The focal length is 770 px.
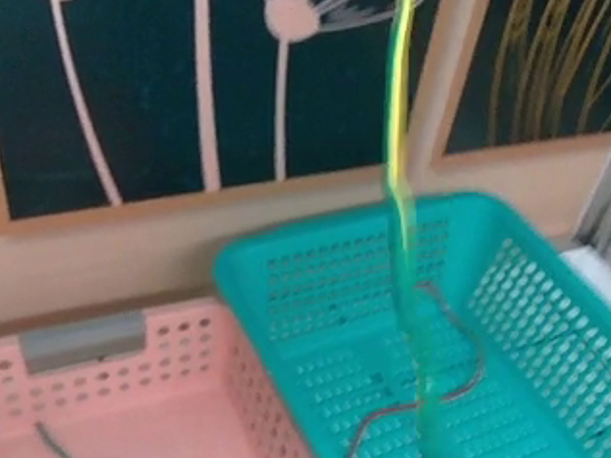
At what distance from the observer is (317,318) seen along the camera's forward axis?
61.8cm

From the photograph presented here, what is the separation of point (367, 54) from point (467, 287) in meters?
0.224

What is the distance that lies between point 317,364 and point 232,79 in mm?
230

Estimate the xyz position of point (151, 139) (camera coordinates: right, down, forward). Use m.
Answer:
(-0.104, -0.060, 0.536)

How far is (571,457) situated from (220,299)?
11.58 inches

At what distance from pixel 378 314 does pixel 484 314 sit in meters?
0.093

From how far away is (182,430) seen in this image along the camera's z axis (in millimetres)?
544

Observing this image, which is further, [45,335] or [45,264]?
[45,264]

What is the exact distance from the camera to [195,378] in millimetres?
565

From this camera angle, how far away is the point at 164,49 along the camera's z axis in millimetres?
499

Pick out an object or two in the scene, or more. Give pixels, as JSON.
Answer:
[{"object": "yellow-green cable", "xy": [396, 127]}]

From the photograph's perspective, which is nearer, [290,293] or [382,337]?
[290,293]

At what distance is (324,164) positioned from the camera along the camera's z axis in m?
0.616

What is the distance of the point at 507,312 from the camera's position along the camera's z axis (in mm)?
627

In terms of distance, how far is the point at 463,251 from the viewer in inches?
25.56

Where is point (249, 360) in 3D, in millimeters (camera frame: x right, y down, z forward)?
(-38, 91, 520)

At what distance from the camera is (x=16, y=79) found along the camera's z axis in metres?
0.472

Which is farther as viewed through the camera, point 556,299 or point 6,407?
point 556,299
